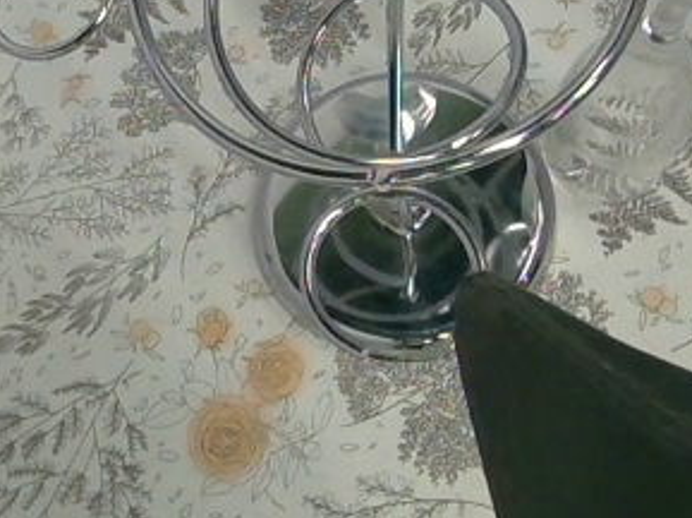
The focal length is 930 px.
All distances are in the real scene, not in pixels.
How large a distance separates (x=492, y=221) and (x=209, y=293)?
0.479ft

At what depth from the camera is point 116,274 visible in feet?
1.611

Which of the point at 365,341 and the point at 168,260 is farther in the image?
the point at 168,260

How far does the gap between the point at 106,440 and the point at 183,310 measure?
7.6 centimetres

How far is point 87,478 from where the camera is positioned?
0.467m

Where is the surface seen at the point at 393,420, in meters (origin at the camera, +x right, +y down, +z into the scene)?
(0.021, 0.076, 0.463)

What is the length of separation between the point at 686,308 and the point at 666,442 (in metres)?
0.394

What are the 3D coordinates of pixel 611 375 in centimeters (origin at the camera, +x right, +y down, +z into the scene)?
(2.8, 1.2, 10.7)

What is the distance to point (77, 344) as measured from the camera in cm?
48.3

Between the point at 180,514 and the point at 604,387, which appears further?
the point at 180,514

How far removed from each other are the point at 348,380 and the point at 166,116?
6.90 inches

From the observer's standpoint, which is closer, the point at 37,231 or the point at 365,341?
the point at 365,341

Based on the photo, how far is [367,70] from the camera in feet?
1.665

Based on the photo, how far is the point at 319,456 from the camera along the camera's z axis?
462 millimetres

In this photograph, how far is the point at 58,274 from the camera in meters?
0.493

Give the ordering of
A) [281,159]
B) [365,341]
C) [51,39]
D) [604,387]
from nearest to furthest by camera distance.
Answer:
1. [604,387]
2. [281,159]
3. [365,341]
4. [51,39]

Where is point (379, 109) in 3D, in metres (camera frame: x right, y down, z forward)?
(0.016, -0.077, 0.483)

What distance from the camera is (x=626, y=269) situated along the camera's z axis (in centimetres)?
47.3

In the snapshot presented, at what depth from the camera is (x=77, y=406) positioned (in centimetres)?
47.6

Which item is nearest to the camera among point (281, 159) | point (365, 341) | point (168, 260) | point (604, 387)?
point (604, 387)

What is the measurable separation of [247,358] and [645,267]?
196mm

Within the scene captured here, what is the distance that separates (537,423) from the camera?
125mm

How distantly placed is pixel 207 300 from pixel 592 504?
1.268 ft
